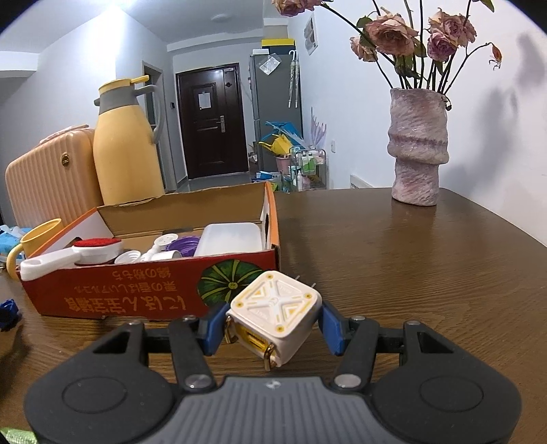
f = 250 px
**Question:** How far from the camera would you say the white cube charger near (275,316) is? Report lengths in inches.
**Answer:** 4.7 inches

**Question:** How far from the camera would you say the orange box near (150,290) is? Report lengths in inches.
**Answer:** 7.9 inches

**Question:** How far from the camera would you say the white tray near (230,237) is? Report lengths in inches.
**Answer:** 9.6 inches

